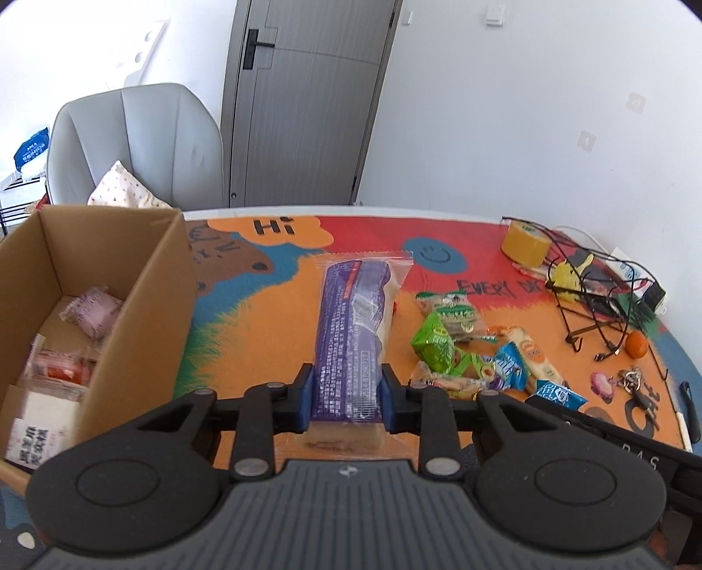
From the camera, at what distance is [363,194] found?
1894 millimetres

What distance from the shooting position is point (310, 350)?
258 mm

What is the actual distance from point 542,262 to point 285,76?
1538mm

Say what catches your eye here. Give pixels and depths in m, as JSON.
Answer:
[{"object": "open cardboard box", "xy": [145, 307], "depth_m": 0.144}, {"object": "colourful mat", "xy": [272, 285], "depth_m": 0.312}, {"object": "long purple snack pack", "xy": [353, 325], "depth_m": 0.149}, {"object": "grey chair", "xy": [136, 145], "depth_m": 0.604}]

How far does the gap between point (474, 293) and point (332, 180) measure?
1.676 metres

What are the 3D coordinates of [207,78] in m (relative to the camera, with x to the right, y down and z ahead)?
(-0.690, -1.065, 1.248)

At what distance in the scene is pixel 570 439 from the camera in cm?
5.9

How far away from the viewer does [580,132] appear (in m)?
0.617

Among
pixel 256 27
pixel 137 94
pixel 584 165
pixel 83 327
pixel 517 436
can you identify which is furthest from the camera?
pixel 256 27

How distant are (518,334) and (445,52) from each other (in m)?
1.316

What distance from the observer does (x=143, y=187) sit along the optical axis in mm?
625

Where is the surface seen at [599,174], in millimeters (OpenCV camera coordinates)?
(632, -301, 596)

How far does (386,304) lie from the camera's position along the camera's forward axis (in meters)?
0.167

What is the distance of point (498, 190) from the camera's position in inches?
37.31

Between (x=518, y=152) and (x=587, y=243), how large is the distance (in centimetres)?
38.2

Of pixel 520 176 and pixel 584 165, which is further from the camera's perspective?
pixel 520 176

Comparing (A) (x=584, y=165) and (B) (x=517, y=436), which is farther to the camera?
(A) (x=584, y=165)

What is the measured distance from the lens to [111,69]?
974mm
